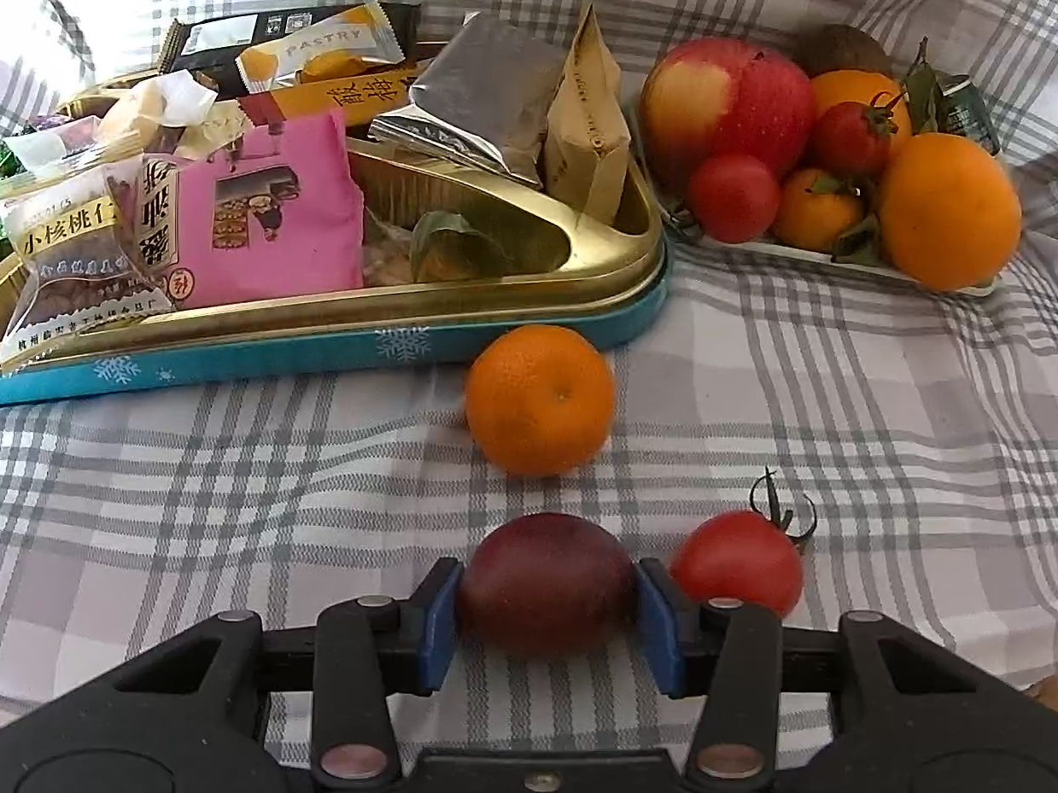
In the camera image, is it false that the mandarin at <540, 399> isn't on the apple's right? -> No
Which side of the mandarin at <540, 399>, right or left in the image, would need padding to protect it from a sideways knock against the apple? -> Right
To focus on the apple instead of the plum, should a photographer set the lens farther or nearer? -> Farther
